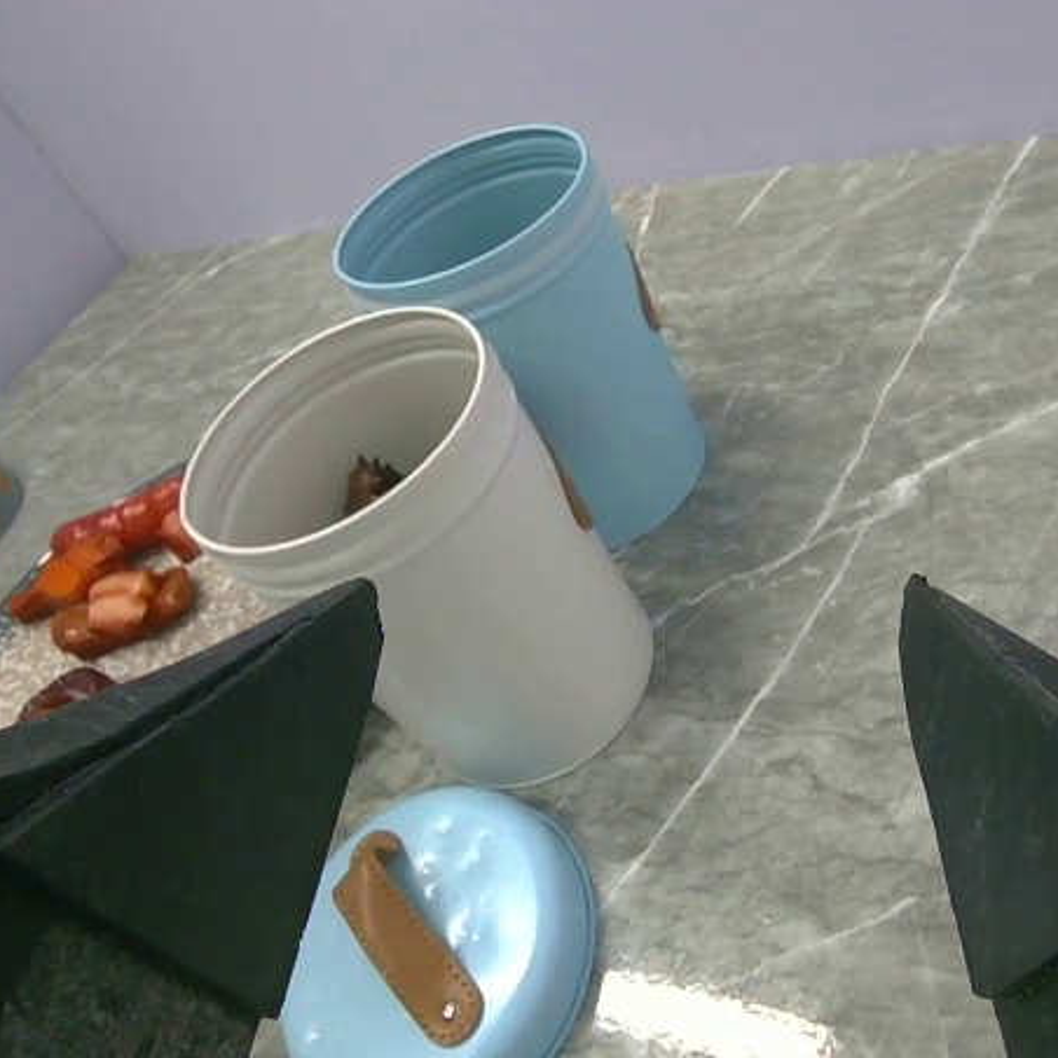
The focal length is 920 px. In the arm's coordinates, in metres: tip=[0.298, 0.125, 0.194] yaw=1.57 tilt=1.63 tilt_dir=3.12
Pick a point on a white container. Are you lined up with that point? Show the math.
White container: pixel (516, 630)
Going straight down, the gripper lands at: (852, 958)
Offset right in the image ≈ -0.084 m
Offset up in the image ≈ 0.085 m
Image right, in the arm's axes = (cos(yaw), sin(yaw)) = (cos(1.57), sin(1.57)) = (0.001, 1.000)
Image up, in the arm's axes = (-sin(yaw), cos(yaw)) = (-1.000, 0.001)
Move = offset right × image right + offset up × image up = -0.084 × (0.001, 1.000) + 0.085 × (-1.000, 0.001) = (-0.085, -0.084) m
New position = tip + move = (0.298, 0.125) + (-0.085, -0.084) = (0.213, 0.041) m
Distance to move = √((-0.085)² + (-0.084)²) = 0.120 m
Lined up (within 0.02 m)? 0.120 ≥ 0.02, so no
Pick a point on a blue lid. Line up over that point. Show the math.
Blue lid: pixel (490, 871)
Going straight down, the gripper lands at: (852, 958)
Offset right in the image ≈ -0.112 m
Offset up in the image ≈ 0.028 m
Image right, in the arm's axes = (cos(yaw), sin(yaw)) = (cos(1.57), sin(1.57)) = (0.001, 1.000)
Image up, in the arm's axes = (-sin(yaw), cos(yaw)) = (-1.000, 0.001)
Move = offset right × image right + offset up × image up = -0.112 × (0.001, 1.000) + 0.028 × (-1.000, 0.001) = (-0.028, -0.112) m
New position = tip + move = (0.298, 0.125) + (-0.028, -0.112) = (0.270, 0.013) m
Distance to move = √((-0.028)² + (-0.112)²) = 0.115 m
Lined up already (within 0.02 m)? 0.115 ≥ 0.02, so no
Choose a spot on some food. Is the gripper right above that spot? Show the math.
Food: pixel (363, 478)
Going straight down, the gripper lands at: (852, 958)
Offset right in the image ≈ -0.141 m
Offset up in the image ≈ 0.146 m
Image right, in the arm's axes = (cos(yaw), sin(yaw)) = (cos(1.57), sin(1.57)) = (0.001, 1.000)
Image up, in the arm's axes = (-sin(yaw), cos(yaw)) = (-1.000, 0.001)
Move = offset right × image right + offset up × image up = -0.141 × (0.001, 1.000) + 0.146 × (-1.000, 0.001) = (-0.146, -0.141) m
New position = tip + move = (0.298, 0.125) + (-0.146, -0.141) = (0.152, -0.016) m
Distance to move = √((-0.146)² + (-0.141)²) = 0.203 m
Lined up (within 0.02 m)? 0.203 ≥ 0.02, so no
